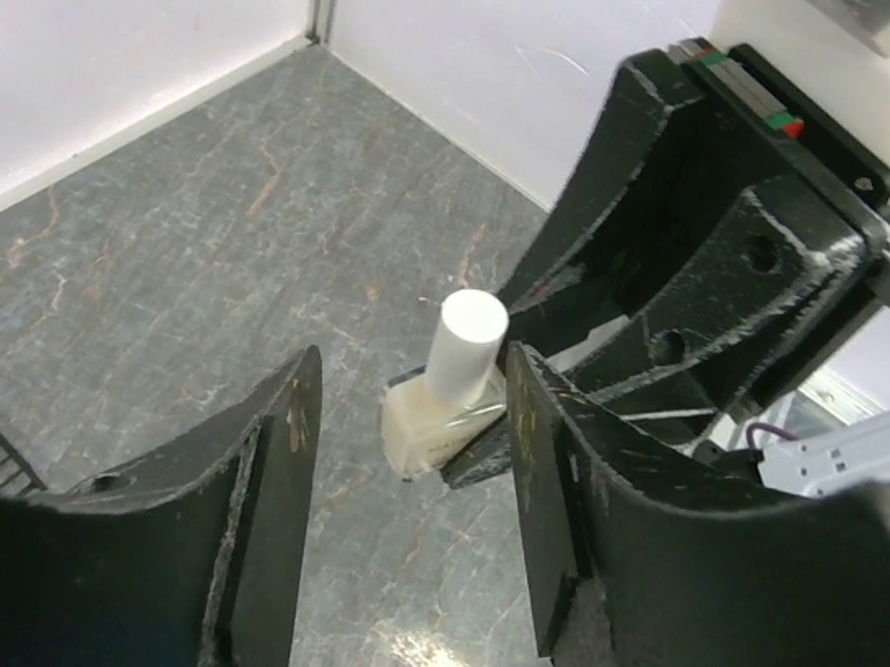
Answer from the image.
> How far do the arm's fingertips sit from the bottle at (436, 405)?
Looks like 26 millimetres.
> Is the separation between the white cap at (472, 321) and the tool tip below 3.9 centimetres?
yes
